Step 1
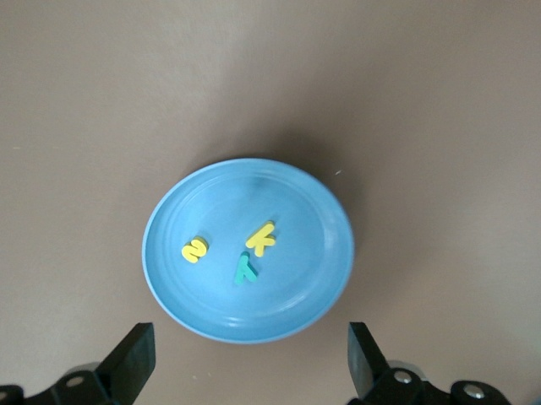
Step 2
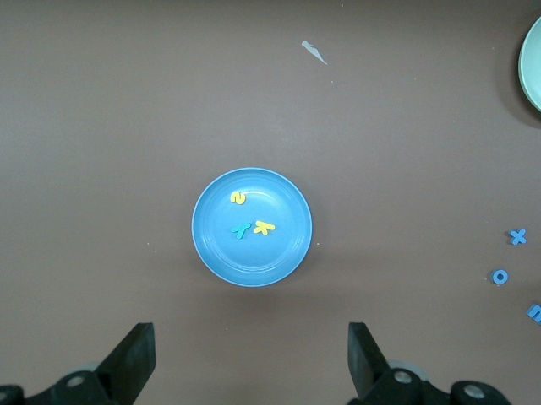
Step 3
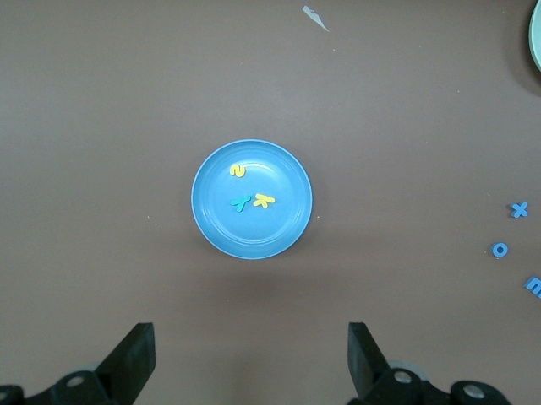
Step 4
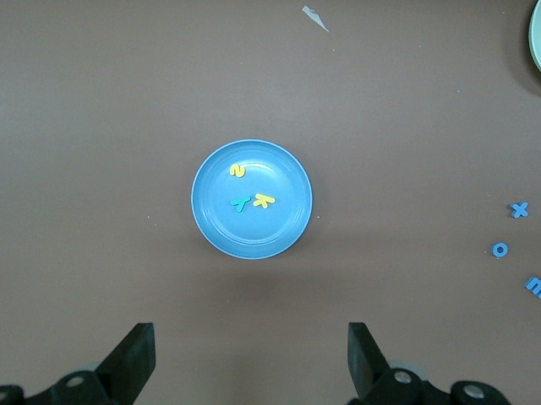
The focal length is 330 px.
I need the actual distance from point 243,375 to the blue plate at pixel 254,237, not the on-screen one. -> 10.4 in
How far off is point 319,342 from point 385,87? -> 17.9 in
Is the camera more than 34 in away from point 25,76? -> no
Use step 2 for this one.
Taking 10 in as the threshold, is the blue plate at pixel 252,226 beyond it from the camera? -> yes
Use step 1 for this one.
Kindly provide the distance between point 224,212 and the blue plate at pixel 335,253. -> 4.6 in
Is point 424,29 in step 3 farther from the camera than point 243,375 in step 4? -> no
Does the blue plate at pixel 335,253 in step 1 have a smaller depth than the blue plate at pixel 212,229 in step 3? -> yes
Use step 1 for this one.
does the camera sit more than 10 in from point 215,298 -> yes
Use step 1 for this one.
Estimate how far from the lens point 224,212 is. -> 12.2 in
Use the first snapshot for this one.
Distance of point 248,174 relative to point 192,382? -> 10.6 in
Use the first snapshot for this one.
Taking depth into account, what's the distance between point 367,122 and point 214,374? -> 13.0 in
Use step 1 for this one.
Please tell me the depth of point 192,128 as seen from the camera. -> 11.3 in
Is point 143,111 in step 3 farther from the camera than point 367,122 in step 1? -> yes
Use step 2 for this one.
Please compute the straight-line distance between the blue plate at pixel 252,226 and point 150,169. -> 7.9 in
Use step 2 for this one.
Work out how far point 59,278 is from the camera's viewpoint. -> 22.6 in
